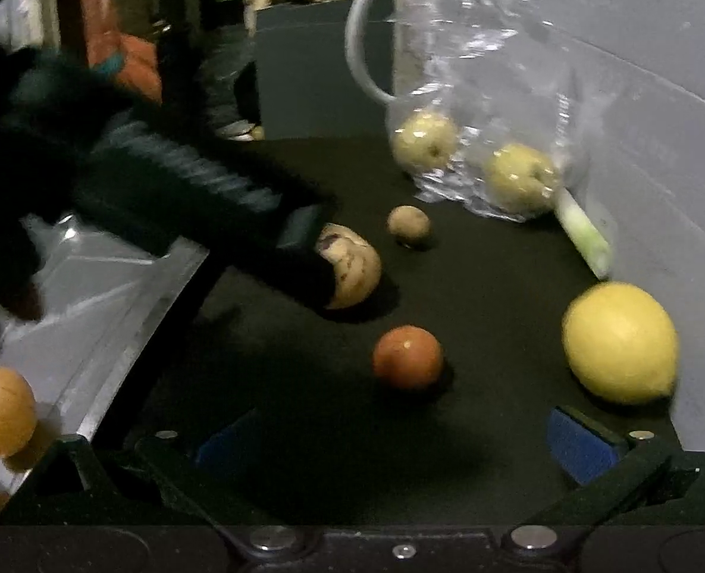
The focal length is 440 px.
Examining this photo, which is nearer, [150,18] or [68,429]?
[68,429]

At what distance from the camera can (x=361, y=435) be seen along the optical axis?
192mm

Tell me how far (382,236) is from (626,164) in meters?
0.176

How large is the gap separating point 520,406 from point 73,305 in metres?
0.298

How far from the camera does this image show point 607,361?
170mm

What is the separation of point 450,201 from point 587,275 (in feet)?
0.422

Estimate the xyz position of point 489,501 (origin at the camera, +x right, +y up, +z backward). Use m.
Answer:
(0.054, -0.089, -0.161)

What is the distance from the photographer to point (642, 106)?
209mm

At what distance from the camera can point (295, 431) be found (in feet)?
0.645

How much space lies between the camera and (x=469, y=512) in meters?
0.159

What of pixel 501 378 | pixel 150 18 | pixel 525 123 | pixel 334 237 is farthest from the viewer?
pixel 150 18

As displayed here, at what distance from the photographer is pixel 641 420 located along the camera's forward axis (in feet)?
0.595

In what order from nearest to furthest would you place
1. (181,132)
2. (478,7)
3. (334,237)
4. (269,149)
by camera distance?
(181,132) < (334,237) < (478,7) < (269,149)

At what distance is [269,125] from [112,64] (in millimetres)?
935

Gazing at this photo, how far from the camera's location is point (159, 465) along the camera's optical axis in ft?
0.250

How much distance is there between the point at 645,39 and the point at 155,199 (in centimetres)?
27.1

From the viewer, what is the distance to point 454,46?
30.5 centimetres

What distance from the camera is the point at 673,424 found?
178mm

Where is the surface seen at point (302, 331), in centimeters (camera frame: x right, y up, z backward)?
(-2.8, -2.5, -24.7)

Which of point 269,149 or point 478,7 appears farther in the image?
point 269,149

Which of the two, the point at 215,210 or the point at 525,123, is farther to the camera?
the point at 525,123

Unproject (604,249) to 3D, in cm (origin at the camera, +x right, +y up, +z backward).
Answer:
(16.8, 2.7, -26.4)

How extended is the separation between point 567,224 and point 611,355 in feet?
0.520
